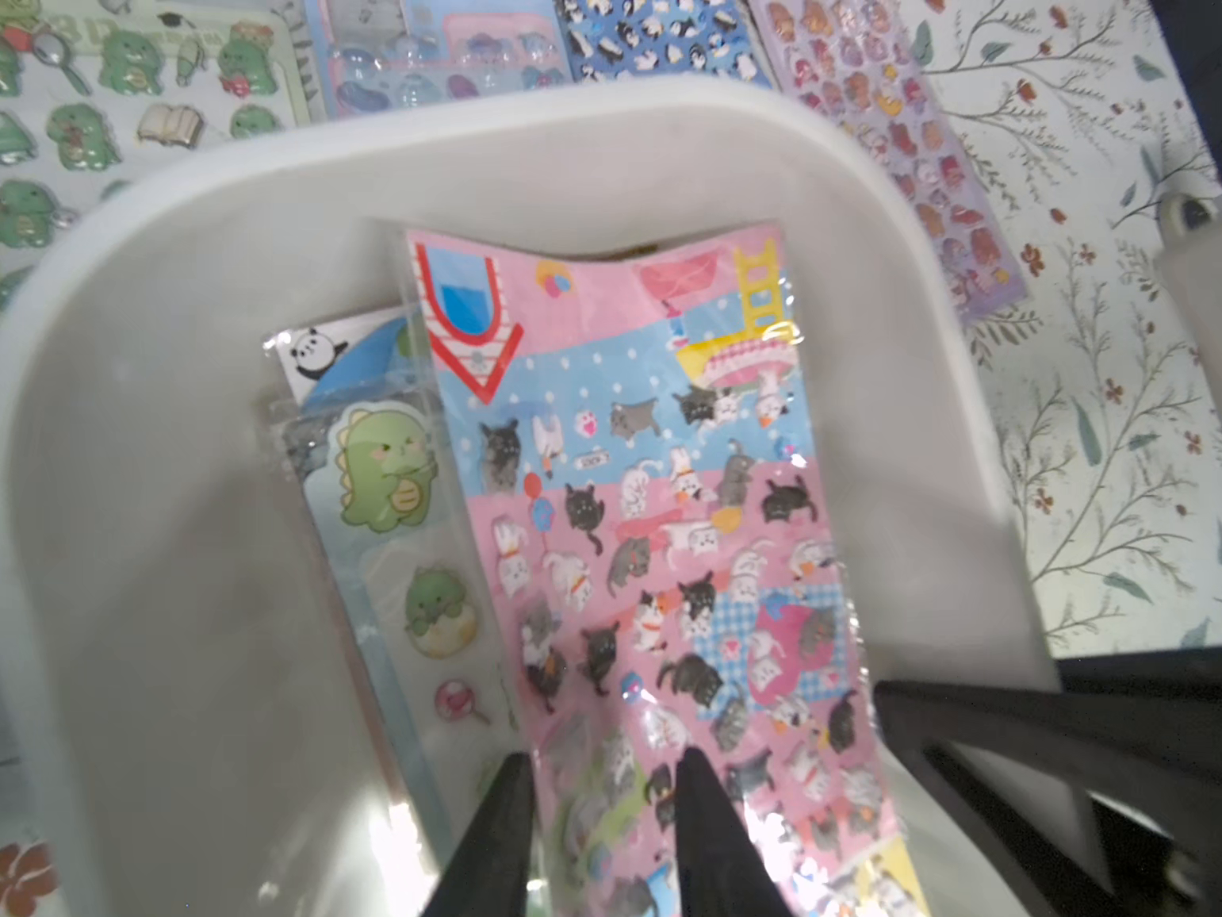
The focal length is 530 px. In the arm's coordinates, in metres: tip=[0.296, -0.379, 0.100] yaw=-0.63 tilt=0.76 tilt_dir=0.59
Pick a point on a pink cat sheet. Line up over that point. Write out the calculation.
Pink cat sheet: pixel (649, 510)
Going straight down, the gripper lands at: (590, 766)
Error right in the picture ≈ 0.012 m
Error up in the picture ≈ 0.047 m
Picture right, in the arm's axes = (cos(yaw), sin(yaw)) = (cos(-0.63), sin(-0.63)) = (0.808, -0.589)
Picture up, in the arm's axes = (-sin(yaw), cos(yaw)) = (0.589, 0.808)
Move = error right * picture right + error up * picture up = 0.012 * (0.808, -0.589) + 0.047 * (0.589, 0.808) = (0.037, 0.031) m
Target = tip + move = (0.296, -0.379) + (0.037, 0.031) = (0.333, -0.348) m
Length of the move = sqrt(0.037^2 + 0.031^2) = 0.048 m
Lined up before the move (within 0.02 m)? 0.048 >= 0.02, so no
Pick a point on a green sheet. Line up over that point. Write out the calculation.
Green sheet: pixel (88, 124)
Going straight down, the gripper lands at: (590, 766)
Error right in the picture ≈ -0.138 m
Error up in the picture ≈ 0.163 m
Picture right, in the arm's axes = (cos(yaw), sin(yaw)) = (cos(-0.63), sin(-0.63)) = (0.808, -0.589)
Picture up, in the arm's axes = (-sin(yaw), cos(yaw)) = (0.589, 0.808)
Move = error right * picture right + error up * picture up = -0.138 * (0.808, -0.589) + 0.163 * (0.589, 0.808) = (-0.015, 0.213) m
Target = tip + move = (0.296, -0.379) + (-0.015, 0.213) = (0.281, -0.166) m
Length of the move = sqrt((-0.015)^2 + 0.213^2) = 0.214 m
Lined up before the move (within 0.02 m)? 0.214 >= 0.02, so no
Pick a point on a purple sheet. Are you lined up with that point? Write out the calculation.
Purple sheet: pixel (905, 140)
Going straight down, the gripper lands at: (590, 766)
Error right in the picture ≈ 0.182 m
Error up in the picture ≈ 0.242 m
Picture right, in the arm's axes = (cos(yaw), sin(yaw)) = (cos(-0.63), sin(-0.63)) = (0.808, -0.589)
Picture up, in the arm's axes = (-sin(yaw), cos(yaw)) = (0.589, 0.808)
Move = error right * picture right + error up * picture up = 0.182 * (0.808, -0.589) + 0.242 * (0.589, 0.808) = (0.290, 0.088) m
Target = tip + move = (0.296, -0.379) + (0.290, 0.088) = (0.586, -0.291) m
Length of the move = sqrt(0.290^2 + 0.088^2) = 0.303 m
Lined up (within 0.02 m)? 0.303 >= 0.02, so no
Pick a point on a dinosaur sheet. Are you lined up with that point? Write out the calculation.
Dinosaur sheet: pixel (385, 494)
Going straight down, the gripper lands at: (590, 766)
Error right in the picture ≈ -0.041 m
Error up in the picture ≈ 0.049 m
Picture right, in the arm's axes = (cos(yaw), sin(yaw)) = (cos(-0.63), sin(-0.63)) = (0.808, -0.589)
Picture up, in the arm's axes = (-sin(yaw), cos(yaw)) = (0.589, 0.808)
Move = error right * picture right + error up * picture up = -0.041 * (0.808, -0.589) + 0.049 * (0.589, 0.808) = (-0.004, 0.064) m
Target = tip + move = (0.296, -0.379) + (-0.004, 0.064) = (0.292, -0.315) m
Length of the move = sqrt((-0.004)^2 + 0.064^2) = 0.064 m
Lined up (within 0.02 m)? 0.064 >= 0.02, so no
